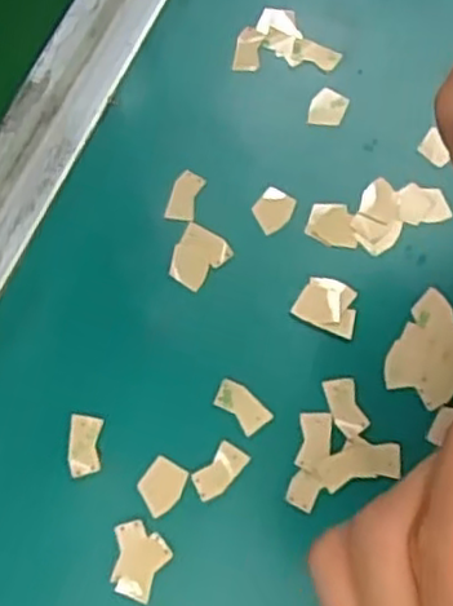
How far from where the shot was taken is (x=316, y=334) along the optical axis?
1.044 ft

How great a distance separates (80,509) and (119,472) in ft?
0.058

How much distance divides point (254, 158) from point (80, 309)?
91mm

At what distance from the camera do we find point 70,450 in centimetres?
31.0

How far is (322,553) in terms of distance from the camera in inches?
7.66

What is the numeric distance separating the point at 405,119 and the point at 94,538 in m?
0.198

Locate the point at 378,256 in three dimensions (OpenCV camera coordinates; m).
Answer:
(0.059, -0.018, 0.326)

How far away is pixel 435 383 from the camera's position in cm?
31.5

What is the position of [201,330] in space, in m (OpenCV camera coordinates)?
(-0.009, 0.009, 0.322)

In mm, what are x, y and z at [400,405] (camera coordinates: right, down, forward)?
(63, 36, 314)

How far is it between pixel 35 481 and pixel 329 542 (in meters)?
0.148

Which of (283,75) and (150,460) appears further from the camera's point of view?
(283,75)

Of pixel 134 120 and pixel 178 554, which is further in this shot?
pixel 134 120

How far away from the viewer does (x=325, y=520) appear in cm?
30.6

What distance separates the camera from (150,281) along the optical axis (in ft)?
1.066

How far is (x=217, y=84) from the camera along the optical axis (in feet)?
1.126

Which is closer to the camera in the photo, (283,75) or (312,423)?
(312,423)

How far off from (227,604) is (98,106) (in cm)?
19.3

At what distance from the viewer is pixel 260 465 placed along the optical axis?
1.018ft

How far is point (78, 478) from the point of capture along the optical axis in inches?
12.15

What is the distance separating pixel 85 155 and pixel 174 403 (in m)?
0.104
